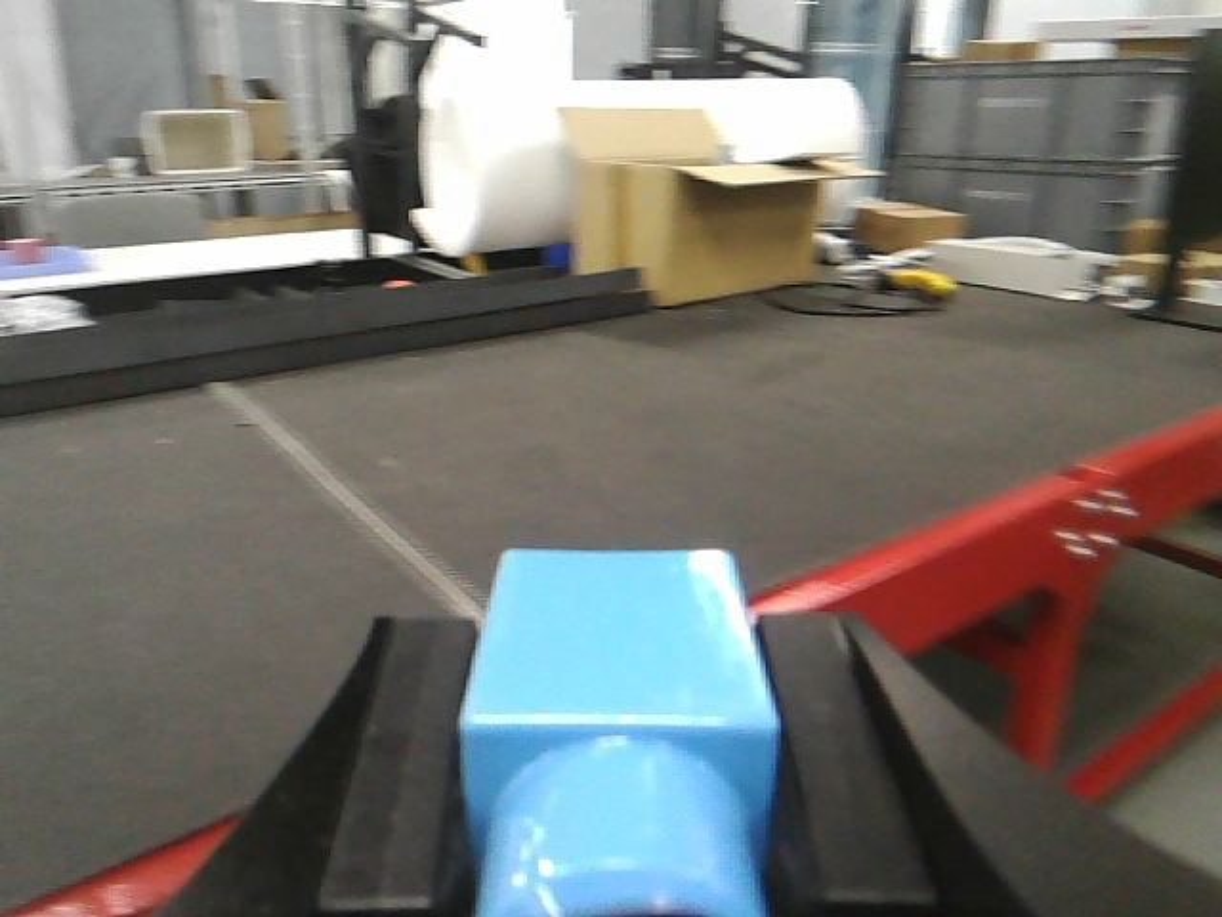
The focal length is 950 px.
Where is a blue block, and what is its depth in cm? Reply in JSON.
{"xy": [621, 726], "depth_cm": 8.8}
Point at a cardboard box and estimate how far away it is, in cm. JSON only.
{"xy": [711, 230], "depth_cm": 165.3}
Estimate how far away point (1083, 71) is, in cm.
193.4
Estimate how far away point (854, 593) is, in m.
0.750
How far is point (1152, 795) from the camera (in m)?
1.517
